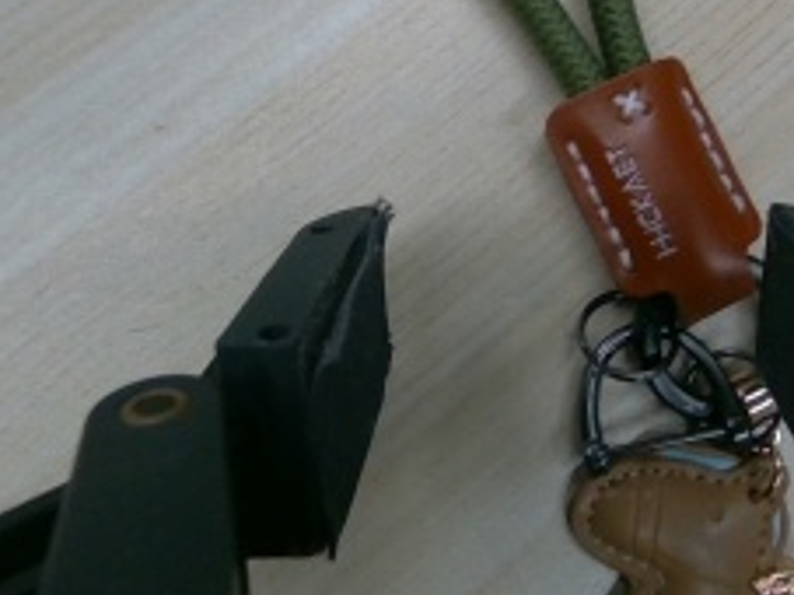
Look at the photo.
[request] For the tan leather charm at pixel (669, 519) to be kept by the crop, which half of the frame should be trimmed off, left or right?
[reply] left
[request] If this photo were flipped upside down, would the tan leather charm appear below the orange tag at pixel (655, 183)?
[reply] no
